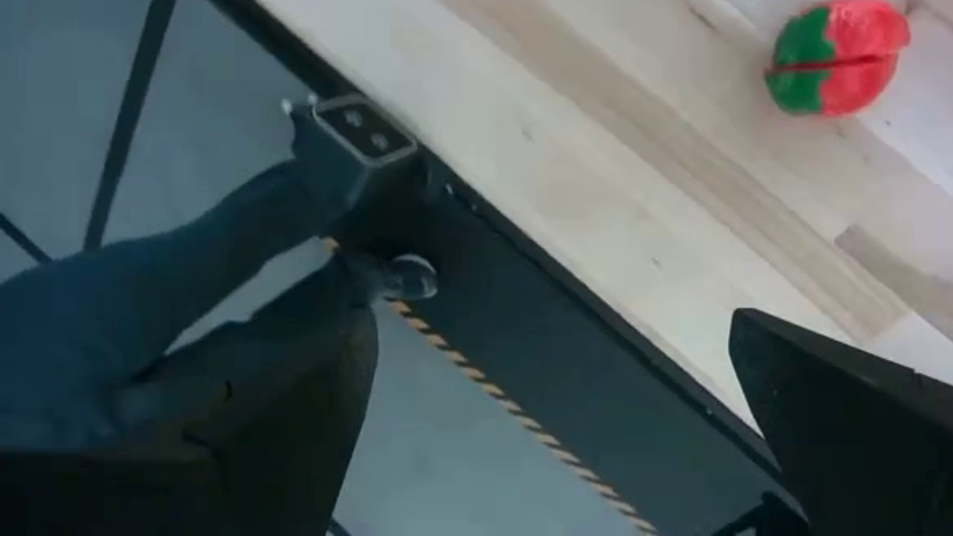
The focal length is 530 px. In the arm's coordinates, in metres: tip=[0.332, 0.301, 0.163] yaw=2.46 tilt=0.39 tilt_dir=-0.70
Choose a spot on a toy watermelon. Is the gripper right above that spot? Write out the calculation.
Toy watermelon: at (841, 41)
Going straight down, the gripper lands at: (672, 170)
Error right in the picture ≈ 0.056 m
Error up in the picture ≈ 0.058 m
Picture right, in the arm's axes = (cos(yaw), sin(yaw)) = (cos(2.46), sin(2.46)) = (-0.777, 0.630)
Picture up, in the arm's axes = (-sin(yaw), cos(yaw)) = (-0.630, -0.777)
Move = error right × picture right + error up × picture up = 0.056 × (-0.777, 0.630) + 0.058 × (-0.630, -0.777) = (-0.080, -0.010) m
New position = tip + move = (0.332, 0.301) + (-0.080, -0.010) = (0.252, 0.291) m
Distance to move = √((-0.080)² + (-0.010)²) = 0.081 m
Lined up (within 0.02 m)? 0.081 ≥ 0.02, so no
